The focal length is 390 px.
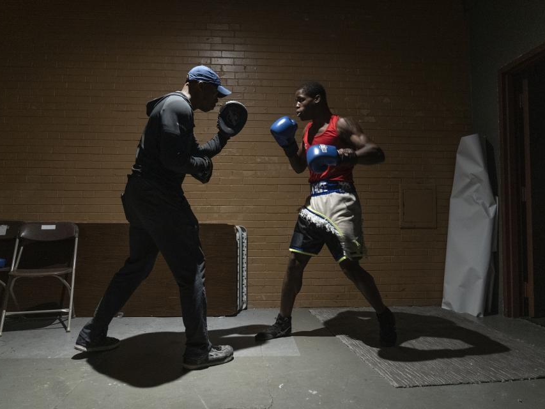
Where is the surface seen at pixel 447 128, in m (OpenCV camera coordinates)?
(1.83, -0.79, 4.15)

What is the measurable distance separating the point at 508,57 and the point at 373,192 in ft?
5.55

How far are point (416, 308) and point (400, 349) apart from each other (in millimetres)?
1448

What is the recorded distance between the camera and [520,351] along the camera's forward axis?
2562mm

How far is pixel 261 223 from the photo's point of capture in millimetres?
3964

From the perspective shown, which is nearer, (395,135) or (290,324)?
(290,324)

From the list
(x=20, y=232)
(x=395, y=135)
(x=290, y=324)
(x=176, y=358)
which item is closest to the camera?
(x=176, y=358)

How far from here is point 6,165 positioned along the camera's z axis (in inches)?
152

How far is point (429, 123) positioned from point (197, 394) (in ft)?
11.4

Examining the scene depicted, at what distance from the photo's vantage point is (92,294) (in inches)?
138

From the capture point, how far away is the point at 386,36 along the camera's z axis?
13.6 feet

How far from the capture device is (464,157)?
3.90 m

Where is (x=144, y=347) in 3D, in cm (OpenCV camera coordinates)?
(-85, 95, 262)

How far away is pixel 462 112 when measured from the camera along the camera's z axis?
417 centimetres

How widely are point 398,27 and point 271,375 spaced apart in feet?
12.1

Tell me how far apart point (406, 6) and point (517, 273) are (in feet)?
9.48

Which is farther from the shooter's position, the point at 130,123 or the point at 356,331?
the point at 130,123

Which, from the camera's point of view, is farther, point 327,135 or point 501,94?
point 501,94

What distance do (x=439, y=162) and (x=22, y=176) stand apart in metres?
4.21

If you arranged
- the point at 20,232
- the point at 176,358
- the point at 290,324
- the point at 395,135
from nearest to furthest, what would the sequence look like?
the point at 176,358 → the point at 290,324 → the point at 20,232 → the point at 395,135

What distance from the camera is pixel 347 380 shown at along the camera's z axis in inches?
81.2

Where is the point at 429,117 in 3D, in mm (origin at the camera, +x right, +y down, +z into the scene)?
(1632, -909, 4135)

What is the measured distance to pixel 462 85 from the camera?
4.19 metres
